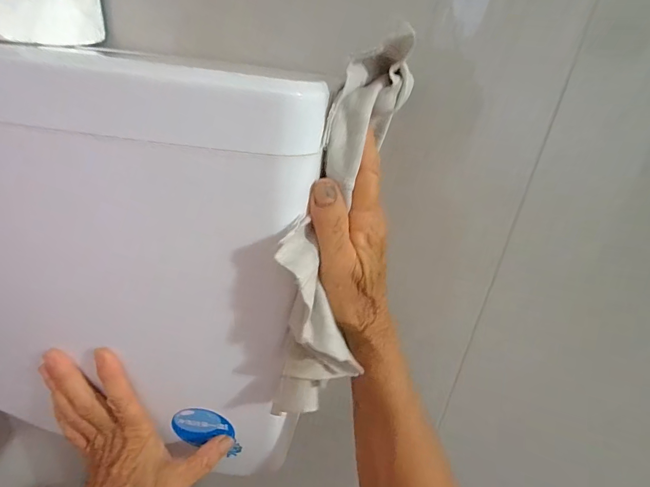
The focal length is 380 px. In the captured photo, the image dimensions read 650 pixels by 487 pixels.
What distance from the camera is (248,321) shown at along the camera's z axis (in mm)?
260

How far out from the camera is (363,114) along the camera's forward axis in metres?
0.22

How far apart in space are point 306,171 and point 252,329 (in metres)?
0.12

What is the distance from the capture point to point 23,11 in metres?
0.24

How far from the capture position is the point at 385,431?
0.26 meters

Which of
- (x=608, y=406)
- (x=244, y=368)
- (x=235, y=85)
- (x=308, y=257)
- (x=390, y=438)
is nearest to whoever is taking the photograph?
(x=235, y=85)

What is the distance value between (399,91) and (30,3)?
242mm

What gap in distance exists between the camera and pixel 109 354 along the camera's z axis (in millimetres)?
286

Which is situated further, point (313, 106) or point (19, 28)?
point (19, 28)

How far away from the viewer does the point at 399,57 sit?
213 millimetres

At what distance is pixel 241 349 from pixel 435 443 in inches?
5.97

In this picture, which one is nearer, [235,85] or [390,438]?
[235,85]

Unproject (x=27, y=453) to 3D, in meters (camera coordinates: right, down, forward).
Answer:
(-0.486, 0.345, 0.616)

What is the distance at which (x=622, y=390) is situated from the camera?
56.0 cm

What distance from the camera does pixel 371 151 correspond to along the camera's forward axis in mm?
229

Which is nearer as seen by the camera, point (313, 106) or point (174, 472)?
point (313, 106)

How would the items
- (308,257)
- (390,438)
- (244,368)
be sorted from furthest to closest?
1. (244,368)
2. (390,438)
3. (308,257)

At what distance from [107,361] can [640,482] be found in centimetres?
77.0

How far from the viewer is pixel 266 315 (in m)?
0.25

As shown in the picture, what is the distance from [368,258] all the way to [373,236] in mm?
15

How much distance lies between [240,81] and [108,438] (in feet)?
0.97

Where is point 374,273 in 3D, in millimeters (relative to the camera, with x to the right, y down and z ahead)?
(32, 19, 242)

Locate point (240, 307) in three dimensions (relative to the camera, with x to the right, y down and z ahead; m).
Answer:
(-0.057, 0.043, 0.254)
